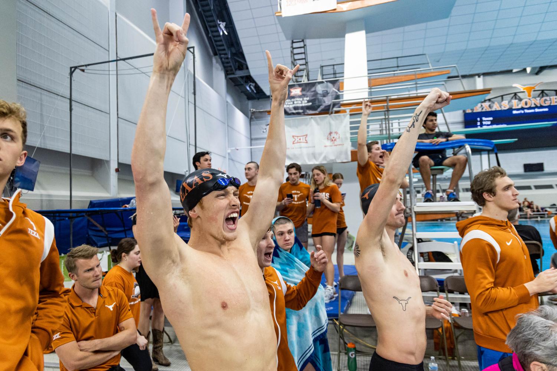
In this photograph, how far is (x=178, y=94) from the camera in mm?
13344

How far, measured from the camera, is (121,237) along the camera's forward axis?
25.1ft

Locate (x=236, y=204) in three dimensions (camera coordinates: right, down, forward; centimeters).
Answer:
(-19, 8, 159)

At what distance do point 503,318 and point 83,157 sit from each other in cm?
956

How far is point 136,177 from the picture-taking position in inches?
44.6

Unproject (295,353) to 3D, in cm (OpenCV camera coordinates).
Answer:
(13, 132, 280)

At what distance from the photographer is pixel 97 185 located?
9.45m

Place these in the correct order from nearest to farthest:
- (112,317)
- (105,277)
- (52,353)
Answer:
(112,317)
(105,277)
(52,353)

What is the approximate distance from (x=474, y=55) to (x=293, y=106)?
34.5 feet

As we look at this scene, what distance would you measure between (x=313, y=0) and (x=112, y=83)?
19.9 feet

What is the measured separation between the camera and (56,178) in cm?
814

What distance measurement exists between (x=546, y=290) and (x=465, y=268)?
432 millimetres

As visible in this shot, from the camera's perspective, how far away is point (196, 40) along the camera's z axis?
52.0 feet

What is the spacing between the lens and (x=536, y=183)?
20.4 meters

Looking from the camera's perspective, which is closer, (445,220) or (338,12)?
(445,220)

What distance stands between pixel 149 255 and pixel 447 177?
70.5ft

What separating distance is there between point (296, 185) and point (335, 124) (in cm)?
403

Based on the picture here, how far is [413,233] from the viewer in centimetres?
445

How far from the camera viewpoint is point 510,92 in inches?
792

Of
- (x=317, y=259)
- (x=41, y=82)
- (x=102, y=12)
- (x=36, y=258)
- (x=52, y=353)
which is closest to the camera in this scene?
(x=36, y=258)

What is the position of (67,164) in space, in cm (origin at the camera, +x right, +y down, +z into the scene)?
(-506, -50, 851)

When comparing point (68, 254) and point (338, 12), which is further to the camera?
point (338, 12)

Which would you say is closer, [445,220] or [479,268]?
[479,268]
